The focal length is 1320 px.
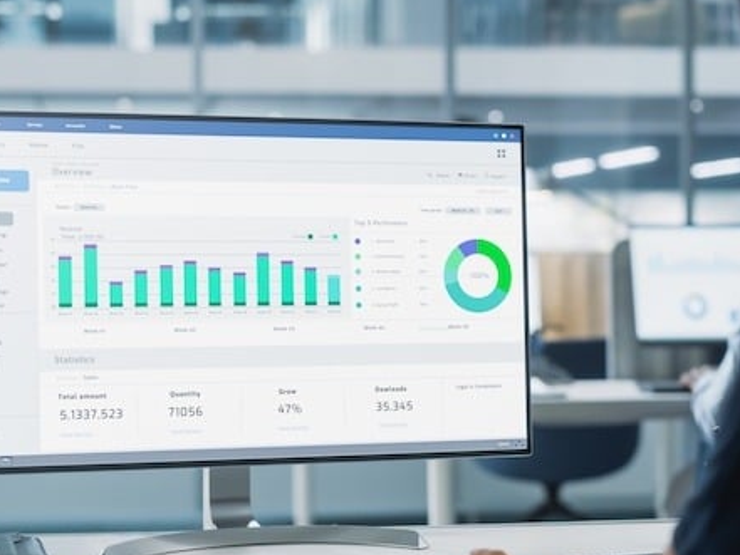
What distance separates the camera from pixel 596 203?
21.5ft

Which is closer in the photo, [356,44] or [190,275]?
[190,275]

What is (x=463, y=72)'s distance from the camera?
660 cm

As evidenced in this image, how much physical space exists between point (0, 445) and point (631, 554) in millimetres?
717

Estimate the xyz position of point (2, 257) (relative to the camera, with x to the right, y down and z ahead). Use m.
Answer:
(-0.41, -0.02, 1.46)

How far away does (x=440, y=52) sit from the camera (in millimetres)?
6594

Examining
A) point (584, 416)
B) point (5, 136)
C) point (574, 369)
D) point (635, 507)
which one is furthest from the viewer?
point (635, 507)

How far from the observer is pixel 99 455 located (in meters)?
1.48

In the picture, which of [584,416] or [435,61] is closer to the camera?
[584,416]

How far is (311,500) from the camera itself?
205 inches

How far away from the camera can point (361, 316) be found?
158 centimetres

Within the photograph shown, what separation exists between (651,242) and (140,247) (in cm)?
291

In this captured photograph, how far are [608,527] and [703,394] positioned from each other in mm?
1245

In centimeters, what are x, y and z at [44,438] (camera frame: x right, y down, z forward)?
(-36, 18, 147)

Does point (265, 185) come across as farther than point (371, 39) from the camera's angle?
No

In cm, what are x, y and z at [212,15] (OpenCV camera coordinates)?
(-77, -128, 645)

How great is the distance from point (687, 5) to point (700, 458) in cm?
356

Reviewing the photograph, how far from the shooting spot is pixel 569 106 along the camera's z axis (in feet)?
22.2

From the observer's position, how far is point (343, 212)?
1.58 metres

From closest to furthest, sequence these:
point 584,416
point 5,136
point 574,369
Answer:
point 5,136, point 584,416, point 574,369

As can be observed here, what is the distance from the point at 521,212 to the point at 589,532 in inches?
16.4

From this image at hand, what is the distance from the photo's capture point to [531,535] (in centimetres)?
165

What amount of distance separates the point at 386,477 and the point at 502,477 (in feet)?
2.62
